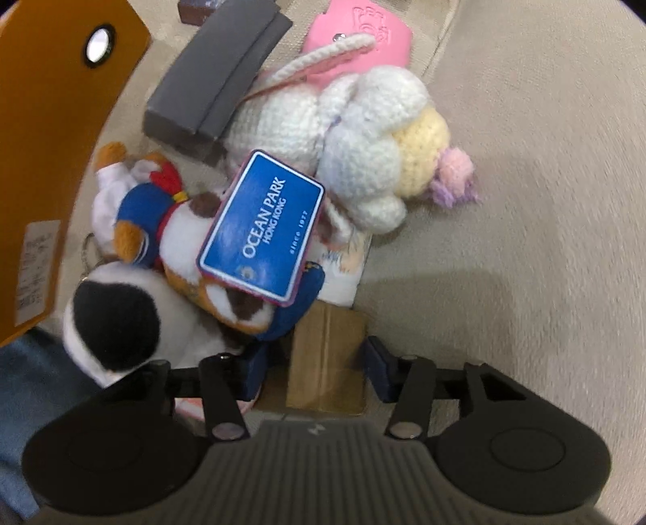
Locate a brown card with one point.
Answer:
[327,359]

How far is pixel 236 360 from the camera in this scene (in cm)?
9.6

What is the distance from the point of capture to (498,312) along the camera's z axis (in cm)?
8.9

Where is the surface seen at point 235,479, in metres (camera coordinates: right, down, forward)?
(-0.015, 0.036, 0.042)

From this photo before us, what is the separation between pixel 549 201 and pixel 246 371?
119 mm

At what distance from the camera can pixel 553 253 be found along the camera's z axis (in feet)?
0.242

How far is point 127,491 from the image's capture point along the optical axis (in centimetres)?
3.3

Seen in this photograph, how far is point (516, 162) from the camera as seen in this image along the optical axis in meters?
0.093

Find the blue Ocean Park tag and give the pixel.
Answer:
(263, 225)

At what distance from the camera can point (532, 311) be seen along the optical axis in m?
0.077

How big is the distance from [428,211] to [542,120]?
0.233 ft

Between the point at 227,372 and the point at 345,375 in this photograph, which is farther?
the point at 345,375

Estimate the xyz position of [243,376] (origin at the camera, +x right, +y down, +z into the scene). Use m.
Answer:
(-0.025, 0.033, 0.092)

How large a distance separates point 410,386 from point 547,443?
0.139ft

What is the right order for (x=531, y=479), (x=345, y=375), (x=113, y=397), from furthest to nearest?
(x=345, y=375) > (x=113, y=397) > (x=531, y=479)

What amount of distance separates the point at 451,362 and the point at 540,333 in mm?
37

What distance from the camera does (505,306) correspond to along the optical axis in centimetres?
8.7

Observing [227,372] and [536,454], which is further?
[227,372]

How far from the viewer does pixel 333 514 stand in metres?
0.035
